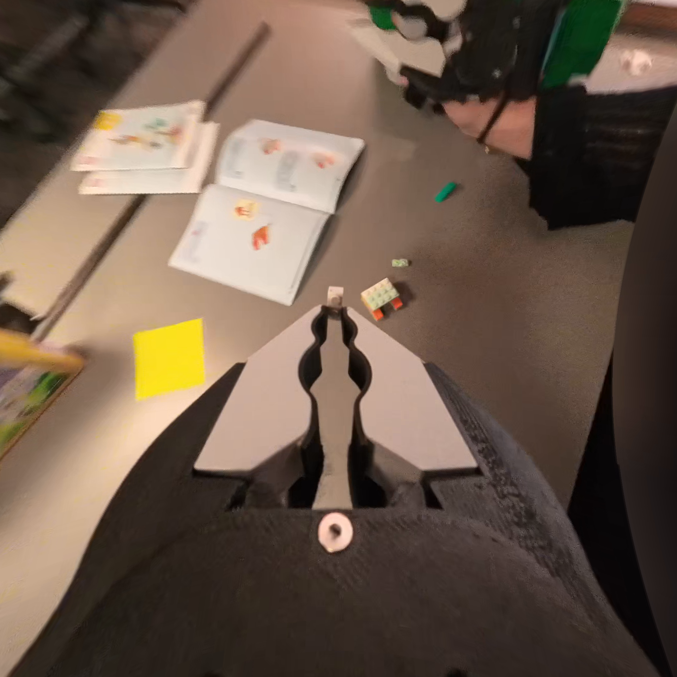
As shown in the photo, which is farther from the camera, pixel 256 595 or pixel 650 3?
pixel 650 3

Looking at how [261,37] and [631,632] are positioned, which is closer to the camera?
[631,632]

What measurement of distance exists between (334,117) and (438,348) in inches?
13.94

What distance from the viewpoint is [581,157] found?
0.947ft

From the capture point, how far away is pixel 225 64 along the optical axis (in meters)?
0.45

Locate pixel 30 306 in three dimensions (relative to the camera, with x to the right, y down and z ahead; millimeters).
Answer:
(-396, -41, 365)

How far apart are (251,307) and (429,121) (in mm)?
339

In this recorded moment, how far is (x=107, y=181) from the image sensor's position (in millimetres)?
400

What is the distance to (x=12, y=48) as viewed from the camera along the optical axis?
173.2cm

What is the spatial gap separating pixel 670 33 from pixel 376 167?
422mm

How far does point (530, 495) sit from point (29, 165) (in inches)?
90.09

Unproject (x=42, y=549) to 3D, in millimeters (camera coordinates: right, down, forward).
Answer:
(-294, 210, 282)

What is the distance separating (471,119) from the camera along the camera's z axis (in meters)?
0.32

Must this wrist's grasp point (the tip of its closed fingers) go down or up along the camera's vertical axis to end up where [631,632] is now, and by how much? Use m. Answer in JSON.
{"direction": "down", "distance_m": 0.245}

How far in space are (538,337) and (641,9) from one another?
47.8 cm

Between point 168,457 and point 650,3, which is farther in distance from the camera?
point 650,3

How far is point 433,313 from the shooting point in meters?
0.30

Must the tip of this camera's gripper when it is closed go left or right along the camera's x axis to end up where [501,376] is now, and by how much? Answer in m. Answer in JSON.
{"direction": "right", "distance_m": 0.161}

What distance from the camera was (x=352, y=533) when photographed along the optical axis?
0.167 ft

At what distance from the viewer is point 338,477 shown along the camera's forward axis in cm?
27.2

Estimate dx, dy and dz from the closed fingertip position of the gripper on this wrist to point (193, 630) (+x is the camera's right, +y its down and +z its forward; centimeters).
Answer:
(-2.0, 5.6, -11.2)

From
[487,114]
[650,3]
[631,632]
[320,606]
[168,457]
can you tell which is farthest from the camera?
[650,3]

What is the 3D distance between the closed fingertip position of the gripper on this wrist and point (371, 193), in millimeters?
267

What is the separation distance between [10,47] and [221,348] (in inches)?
116.38

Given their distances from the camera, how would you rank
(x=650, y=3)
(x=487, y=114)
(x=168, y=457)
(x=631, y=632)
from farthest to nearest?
1. (x=650, y=3)
2. (x=487, y=114)
3. (x=631, y=632)
4. (x=168, y=457)

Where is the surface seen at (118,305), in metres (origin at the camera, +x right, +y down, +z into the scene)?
(-0.271, -0.040, 0.351)

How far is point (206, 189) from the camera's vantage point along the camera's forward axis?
1.218 feet
